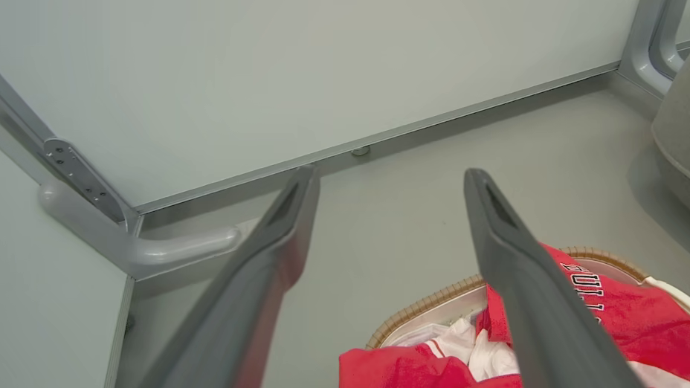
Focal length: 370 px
Prompt: Please report how much more distance separates the camera from pixel (561, 68) than from pixel (674, 336). Roughly is fine.
Response: Roughly 326mm.

Prompt: Checking: how far is pixel (480, 132) from my camera right now? Roughly is fine.
Response: Roughly 681mm.

Prompt: Pixel (82, 86) or pixel (523, 290): which one is farther away from the camera?
Response: Pixel (82, 86).

Prompt: Distance, pixel (523, 290) to pixel (561, 68)? Roughly is fine.
Response: Roughly 691mm.

Prompt: How much further from the lens than pixel (441, 373) is pixel (407, 230)? Roughly is fine.
Response: Roughly 255mm.

Prompt: Kindly provide the distance between pixel (480, 132) and pixel (441, 373). Roughly is fine.
Response: Roughly 485mm.

